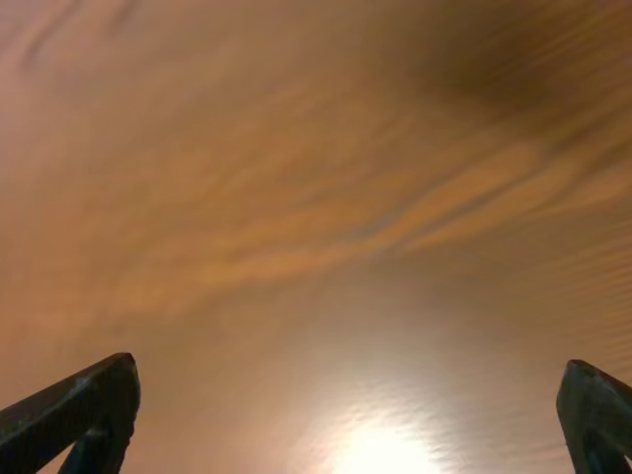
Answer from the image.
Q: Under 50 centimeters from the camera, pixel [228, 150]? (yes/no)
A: Yes
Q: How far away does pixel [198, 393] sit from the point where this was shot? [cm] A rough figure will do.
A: 32 centimeters
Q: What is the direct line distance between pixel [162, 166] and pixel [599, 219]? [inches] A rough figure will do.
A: 12 inches
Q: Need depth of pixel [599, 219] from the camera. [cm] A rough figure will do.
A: 23 centimeters
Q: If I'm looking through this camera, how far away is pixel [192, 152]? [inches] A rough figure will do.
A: 13 inches
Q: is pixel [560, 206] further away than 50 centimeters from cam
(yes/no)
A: No
